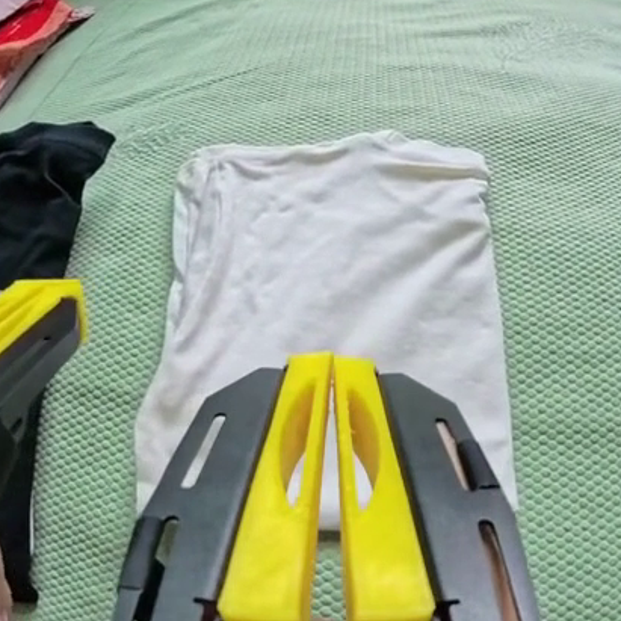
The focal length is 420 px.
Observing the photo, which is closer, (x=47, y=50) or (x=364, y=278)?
(x=364, y=278)

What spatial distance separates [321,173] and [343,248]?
92mm

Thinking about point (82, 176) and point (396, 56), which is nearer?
point (82, 176)

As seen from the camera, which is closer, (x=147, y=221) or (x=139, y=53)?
(x=147, y=221)

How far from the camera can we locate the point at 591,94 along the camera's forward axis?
0.457 meters

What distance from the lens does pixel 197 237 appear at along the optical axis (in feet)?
1.172

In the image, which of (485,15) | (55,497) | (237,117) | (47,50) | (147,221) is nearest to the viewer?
(55,497)

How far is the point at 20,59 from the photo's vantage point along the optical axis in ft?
2.170

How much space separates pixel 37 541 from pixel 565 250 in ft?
1.714

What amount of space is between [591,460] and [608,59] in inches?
25.45

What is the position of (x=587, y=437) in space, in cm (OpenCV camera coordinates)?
(20.4, 8.7, 25.9)

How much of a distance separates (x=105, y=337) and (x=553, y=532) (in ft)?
1.270

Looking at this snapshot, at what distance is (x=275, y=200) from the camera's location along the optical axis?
379mm

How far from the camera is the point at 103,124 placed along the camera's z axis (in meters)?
0.519

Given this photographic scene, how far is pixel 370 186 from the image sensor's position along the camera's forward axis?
37.4 centimetres

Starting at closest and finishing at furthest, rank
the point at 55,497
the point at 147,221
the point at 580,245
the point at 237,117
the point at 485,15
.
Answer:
the point at 55,497 → the point at 580,245 → the point at 147,221 → the point at 237,117 → the point at 485,15

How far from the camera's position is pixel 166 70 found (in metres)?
0.578

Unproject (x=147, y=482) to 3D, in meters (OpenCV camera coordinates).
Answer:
(-0.122, 0.122, 0.280)

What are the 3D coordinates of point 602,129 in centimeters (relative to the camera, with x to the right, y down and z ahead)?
(34.4, -23.3, 41.9)

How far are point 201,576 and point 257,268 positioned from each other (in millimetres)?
295

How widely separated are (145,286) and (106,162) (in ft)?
0.682

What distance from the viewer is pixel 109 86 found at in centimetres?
59.1

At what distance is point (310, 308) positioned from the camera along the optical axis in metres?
0.323
